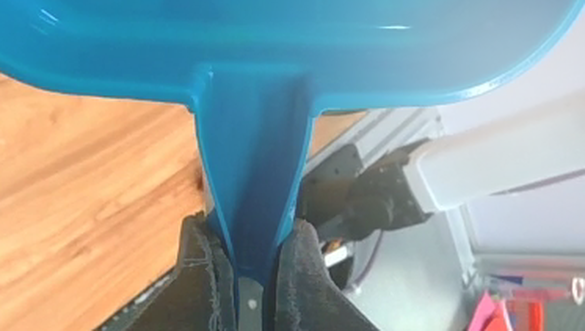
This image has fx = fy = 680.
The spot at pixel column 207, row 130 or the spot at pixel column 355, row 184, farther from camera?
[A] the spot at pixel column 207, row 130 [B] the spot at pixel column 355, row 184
B
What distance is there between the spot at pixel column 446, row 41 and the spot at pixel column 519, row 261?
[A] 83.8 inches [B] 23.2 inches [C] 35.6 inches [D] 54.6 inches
C
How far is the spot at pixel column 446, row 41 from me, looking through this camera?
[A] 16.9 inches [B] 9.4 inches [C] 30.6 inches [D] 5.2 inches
D
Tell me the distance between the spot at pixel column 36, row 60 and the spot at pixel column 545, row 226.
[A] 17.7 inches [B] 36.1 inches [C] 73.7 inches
B
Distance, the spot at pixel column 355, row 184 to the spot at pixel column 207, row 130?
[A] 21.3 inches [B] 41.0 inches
A
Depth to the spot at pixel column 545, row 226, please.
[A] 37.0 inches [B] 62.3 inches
A
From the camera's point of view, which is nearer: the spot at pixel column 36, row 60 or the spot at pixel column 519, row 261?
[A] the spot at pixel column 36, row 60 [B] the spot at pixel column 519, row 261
A
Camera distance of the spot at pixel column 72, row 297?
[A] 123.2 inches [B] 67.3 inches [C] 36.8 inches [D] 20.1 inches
D
